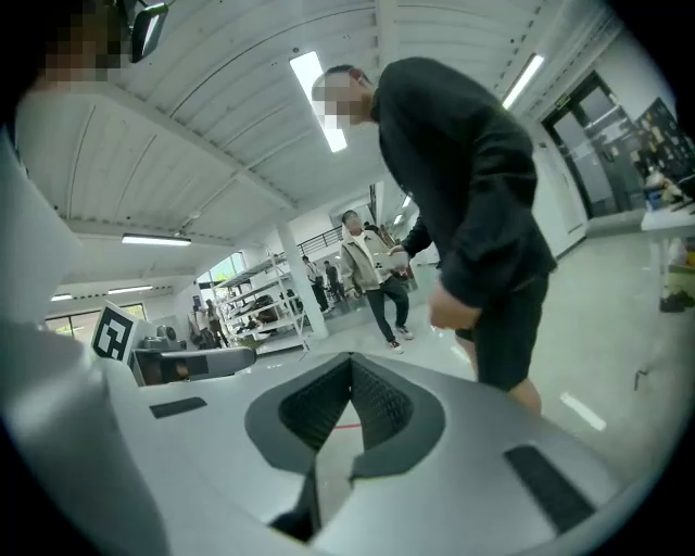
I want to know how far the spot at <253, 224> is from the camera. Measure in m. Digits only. 3.31
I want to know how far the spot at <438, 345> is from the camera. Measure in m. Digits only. 1.47
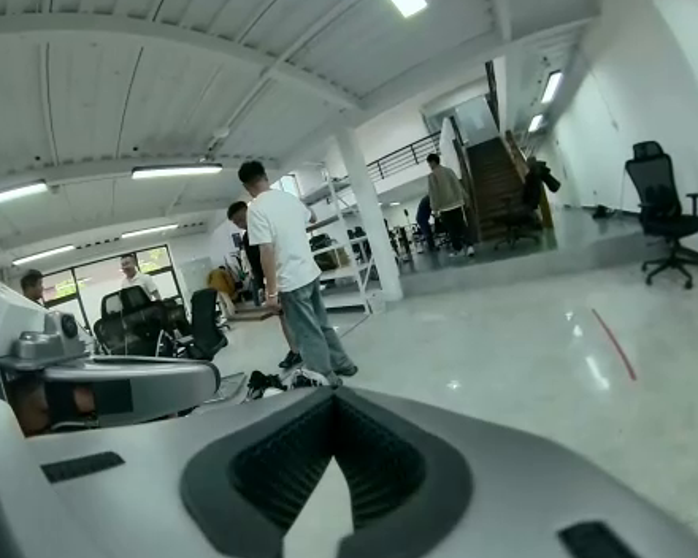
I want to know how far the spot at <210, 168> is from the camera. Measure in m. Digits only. 2.71
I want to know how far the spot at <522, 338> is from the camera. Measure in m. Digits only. 1.48
